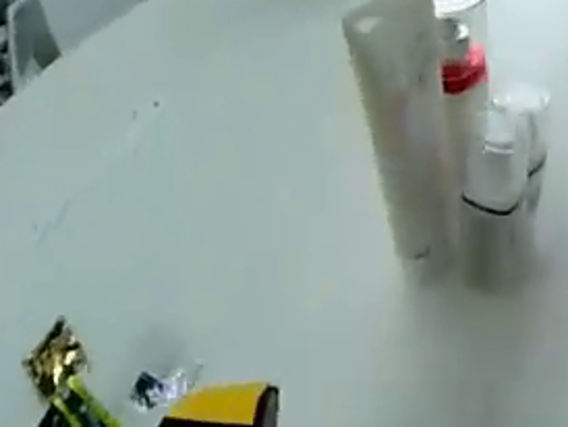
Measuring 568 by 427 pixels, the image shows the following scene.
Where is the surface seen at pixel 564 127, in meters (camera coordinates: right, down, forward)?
(0.251, -0.078, 0.333)

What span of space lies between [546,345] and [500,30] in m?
0.44

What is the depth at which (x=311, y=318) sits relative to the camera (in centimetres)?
28.8

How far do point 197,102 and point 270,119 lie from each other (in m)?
0.13

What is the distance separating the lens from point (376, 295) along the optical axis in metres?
0.28

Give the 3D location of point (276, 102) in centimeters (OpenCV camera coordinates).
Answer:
(-1.1, -12.3, 48.7)

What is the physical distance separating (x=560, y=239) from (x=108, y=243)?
0.39 m

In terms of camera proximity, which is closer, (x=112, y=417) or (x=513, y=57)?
(x=112, y=417)

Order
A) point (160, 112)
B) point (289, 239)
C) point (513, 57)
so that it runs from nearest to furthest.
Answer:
point (289, 239) < point (513, 57) < point (160, 112)

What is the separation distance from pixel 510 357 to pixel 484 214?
0.09 m

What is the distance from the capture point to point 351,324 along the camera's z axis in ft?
0.90

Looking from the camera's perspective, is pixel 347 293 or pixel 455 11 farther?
pixel 347 293

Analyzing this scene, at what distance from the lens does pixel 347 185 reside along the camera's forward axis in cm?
36.2

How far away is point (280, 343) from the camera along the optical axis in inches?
11.14

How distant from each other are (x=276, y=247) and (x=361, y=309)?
8.9 cm

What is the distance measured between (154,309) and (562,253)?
30.7cm

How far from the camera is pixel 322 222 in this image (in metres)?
0.34

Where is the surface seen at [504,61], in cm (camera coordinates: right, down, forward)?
(24.3, -17.5, 42.9)

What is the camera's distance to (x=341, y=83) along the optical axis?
47.7 cm

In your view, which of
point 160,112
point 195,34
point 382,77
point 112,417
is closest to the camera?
point 382,77

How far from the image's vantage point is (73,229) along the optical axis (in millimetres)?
441

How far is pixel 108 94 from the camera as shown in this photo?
26.05 inches
